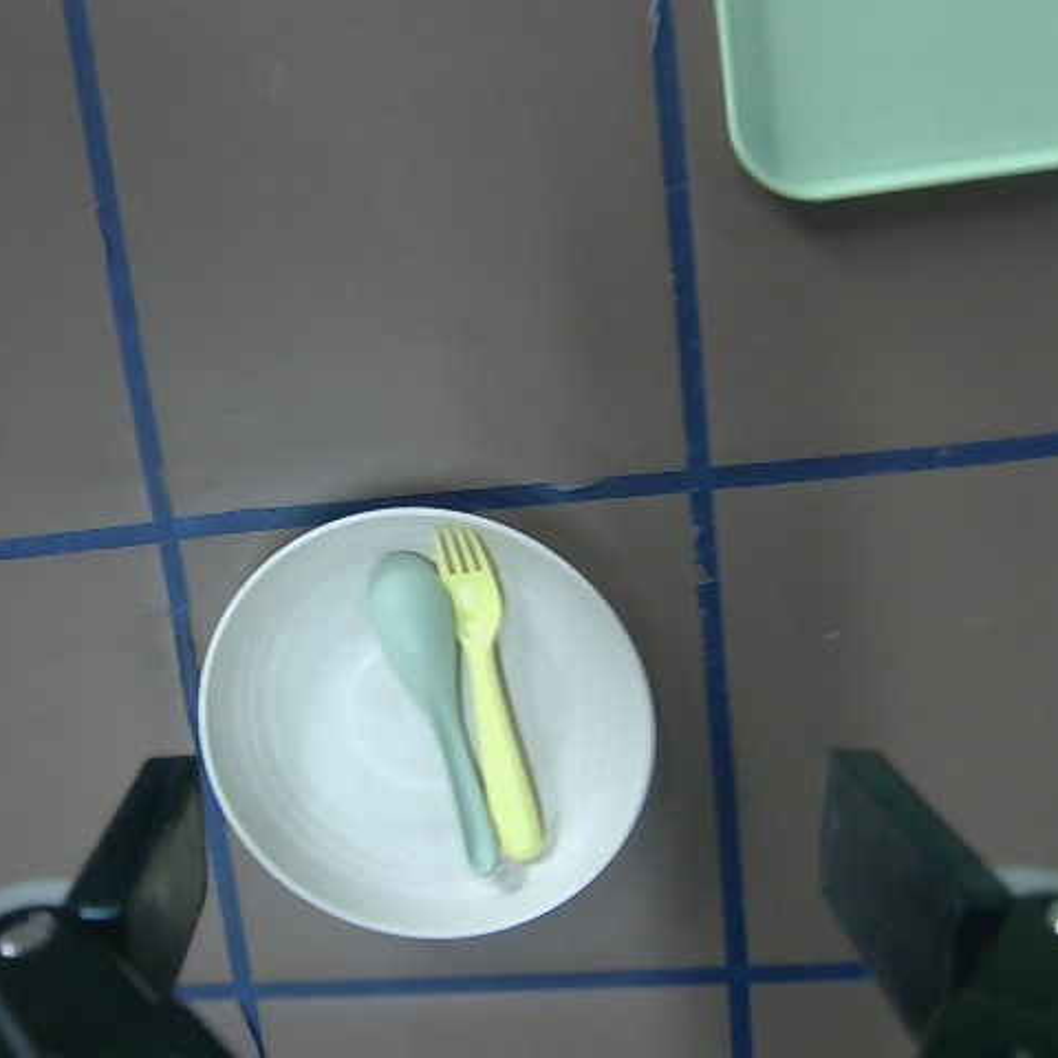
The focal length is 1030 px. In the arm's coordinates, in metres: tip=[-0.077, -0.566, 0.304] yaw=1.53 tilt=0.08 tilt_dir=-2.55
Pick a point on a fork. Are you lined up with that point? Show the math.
Fork: pixel (463, 560)
Spot straight below the gripper: (509, 516)
Error right in the picture ≈ -0.020 m
Error up in the picture ≈ -0.018 m
Picture right, in the arm's axes = (cos(yaw), sin(yaw)) = (cos(1.53), sin(1.53)) = (0.041, 0.999)
Picture up, in the arm's axes = (-sin(yaw), cos(yaw)) = (-0.999, 0.041)
Move = error right * picture right + error up * picture up = -0.020 * (0.041, 0.999) + (-0.018) * (-0.999, 0.041) = (0.017, -0.021) m
New position = tip + move = (-0.077, -0.566) + (0.017, -0.021) = (-0.060, -0.587) m
Length of the move = sqrt(0.017^2 + (-0.021)^2) = 0.027 m
Lined up (within 0.02 m)? 0.027 >= 0.02, so no
